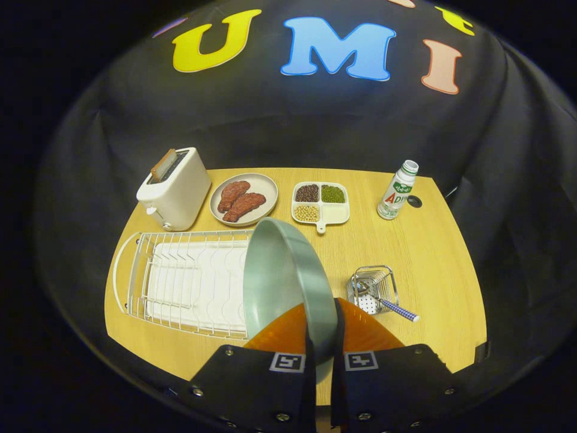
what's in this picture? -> A gripper holds a pale green dish over a wooden table with a toaster, a plate of food, a divided tray, a bottle, a dish rack and a small wire basket.
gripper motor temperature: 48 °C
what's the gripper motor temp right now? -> The gripper motor is at 48 °C.
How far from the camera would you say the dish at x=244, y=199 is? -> It's 53.7 centimetres away.
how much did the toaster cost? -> Can't tell from the photo.
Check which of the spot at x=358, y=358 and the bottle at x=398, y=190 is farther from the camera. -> That's the bottle at x=398, y=190.
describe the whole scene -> A light wooden table stands in front of black curtains with big colorful letters on them. On it are a white toaster, a plate with reddish-brown food, a sectioned tray, a white and green bottle, a white wire dish rack and a metal basket holding utensils. A gripper with orange fingers is holding a pale green dish in the foreground.
